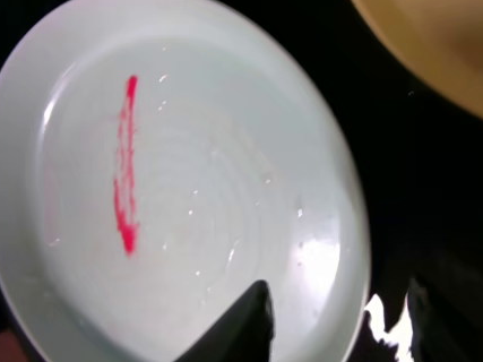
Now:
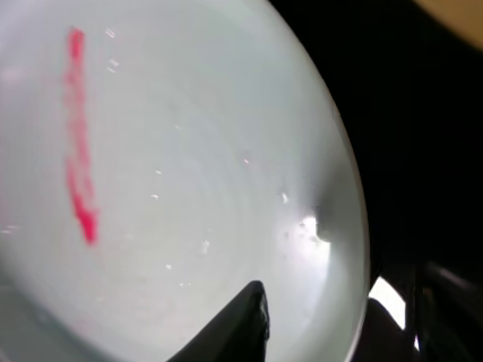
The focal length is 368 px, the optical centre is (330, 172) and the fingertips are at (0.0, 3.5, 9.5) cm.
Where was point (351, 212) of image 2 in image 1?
[356, 226]
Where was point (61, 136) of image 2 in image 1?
[112, 161]
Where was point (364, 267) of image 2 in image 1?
[367, 272]
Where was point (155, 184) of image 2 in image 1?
[190, 202]
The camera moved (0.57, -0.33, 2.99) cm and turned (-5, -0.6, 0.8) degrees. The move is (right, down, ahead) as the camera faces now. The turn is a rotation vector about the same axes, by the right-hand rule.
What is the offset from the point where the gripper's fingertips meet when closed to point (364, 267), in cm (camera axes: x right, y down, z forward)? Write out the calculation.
Same point in image 1: (367, 272)
Lens distortion: small
Corrected for the turn = (367, 272) rotated by (5, 0.6, -0.8) degrees = (371, 238)
Parallax in y = 238 - 267 = -29 px
Pixels from centre = 238 - 172 = 66 px
Depth = (focal length * move down - pixels from centre * move ahead) / parallax = (368 * (-0.33) - 66 * 2.99) / (-29) = (-121.44 - 197.34) / (-29) = -318.78 / (-29) = 11.0 cm
Right of the camera = (x - centre x) * depth / focal length = (364 - 330) * 11.0 / 368 = 1.0 cm
Down from the camera = (y - centre y) * depth / focal length = (267 - 172) * 11.0 / 368 = 2.8 cm
From the fingertips = (right, down, depth) - fingertips = (1.0, 2.8, 11.0) - (0.0, 3.5, 9.5) = (1.0, -0.7, 1.5) cm
Between the fingers? no
